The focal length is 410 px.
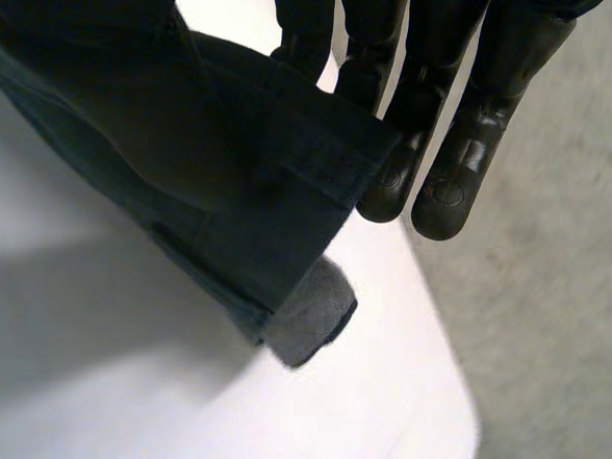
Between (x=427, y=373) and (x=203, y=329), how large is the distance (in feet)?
1.272

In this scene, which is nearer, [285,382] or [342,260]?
[285,382]

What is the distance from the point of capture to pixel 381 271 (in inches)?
21.26

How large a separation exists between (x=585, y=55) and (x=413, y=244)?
33.2 cm

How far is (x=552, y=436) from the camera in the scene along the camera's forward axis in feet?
1.868

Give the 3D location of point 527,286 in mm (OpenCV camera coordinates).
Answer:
(310, 80, 566)

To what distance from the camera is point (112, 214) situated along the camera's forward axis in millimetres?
233

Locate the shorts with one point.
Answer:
[244,189]

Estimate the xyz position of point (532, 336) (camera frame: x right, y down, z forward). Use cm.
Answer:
(31.9, 15.1, 56.9)

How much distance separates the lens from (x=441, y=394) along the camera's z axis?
0.551 m

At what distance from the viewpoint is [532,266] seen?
0.560 metres

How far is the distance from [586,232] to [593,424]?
260 millimetres

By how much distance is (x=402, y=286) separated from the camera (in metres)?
0.571

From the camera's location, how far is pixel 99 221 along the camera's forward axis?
224 mm

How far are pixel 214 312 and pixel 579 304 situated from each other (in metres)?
0.504

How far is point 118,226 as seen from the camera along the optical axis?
0.762 ft

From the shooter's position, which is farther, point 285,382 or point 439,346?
point 439,346
